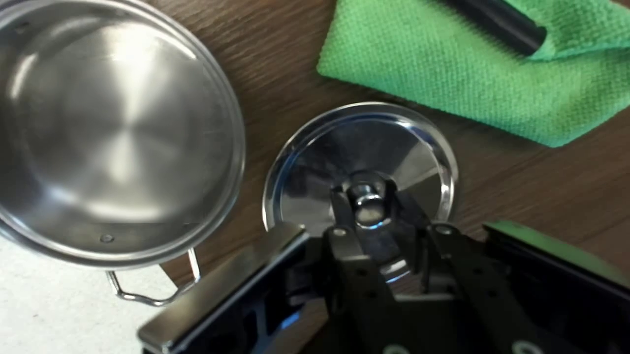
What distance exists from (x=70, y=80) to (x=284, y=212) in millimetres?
101

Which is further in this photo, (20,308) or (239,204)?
(20,308)

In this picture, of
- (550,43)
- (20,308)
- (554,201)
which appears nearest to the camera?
(550,43)

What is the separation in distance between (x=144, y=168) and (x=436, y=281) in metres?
0.12

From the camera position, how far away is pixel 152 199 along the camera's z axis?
0.512 ft

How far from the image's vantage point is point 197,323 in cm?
8.1

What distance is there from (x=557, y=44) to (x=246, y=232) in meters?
0.15

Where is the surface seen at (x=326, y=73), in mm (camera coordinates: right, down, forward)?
(4, -41, 142)

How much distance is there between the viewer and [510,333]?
7.2cm

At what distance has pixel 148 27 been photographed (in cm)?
13.1

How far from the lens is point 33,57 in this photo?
0.424ft

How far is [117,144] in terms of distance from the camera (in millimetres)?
149

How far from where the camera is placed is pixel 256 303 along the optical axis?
98 millimetres

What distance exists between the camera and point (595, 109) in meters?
0.15

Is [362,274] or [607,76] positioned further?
[607,76]

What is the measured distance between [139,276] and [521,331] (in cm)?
99.9

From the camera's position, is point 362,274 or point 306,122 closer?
point 362,274

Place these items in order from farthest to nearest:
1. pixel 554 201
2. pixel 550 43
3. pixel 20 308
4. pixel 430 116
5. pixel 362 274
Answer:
pixel 20 308, pixel 554 201, pixel 430 116, pixel 550 43, pixel 362 274

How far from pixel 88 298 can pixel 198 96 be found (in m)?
1.00

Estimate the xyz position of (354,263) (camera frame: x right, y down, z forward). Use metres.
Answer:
(0.011, 0.024, 0.099)

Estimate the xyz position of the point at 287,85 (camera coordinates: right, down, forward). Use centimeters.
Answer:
(-1.2, -4.0, 15.5)

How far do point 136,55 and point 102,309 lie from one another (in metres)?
1.01

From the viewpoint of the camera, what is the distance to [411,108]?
6.35 inches
